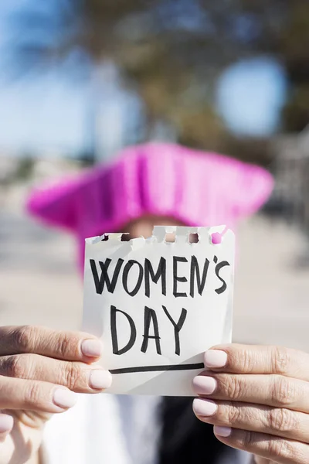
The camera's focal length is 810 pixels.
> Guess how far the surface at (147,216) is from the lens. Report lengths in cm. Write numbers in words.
Eighty-five centimetres.
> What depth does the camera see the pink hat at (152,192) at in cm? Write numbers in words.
Eighty-three centimetres.
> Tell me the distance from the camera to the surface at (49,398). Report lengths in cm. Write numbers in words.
Fifty-two centimetres.
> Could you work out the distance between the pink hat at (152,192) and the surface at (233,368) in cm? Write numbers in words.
Thirty-four centimetres.
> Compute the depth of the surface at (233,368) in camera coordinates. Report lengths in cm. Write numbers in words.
Fifty-two centimetres.
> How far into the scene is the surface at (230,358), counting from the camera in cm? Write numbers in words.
Fifty-two centimetres.
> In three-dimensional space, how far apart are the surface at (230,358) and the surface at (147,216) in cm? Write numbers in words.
Thirty-five centimetres.
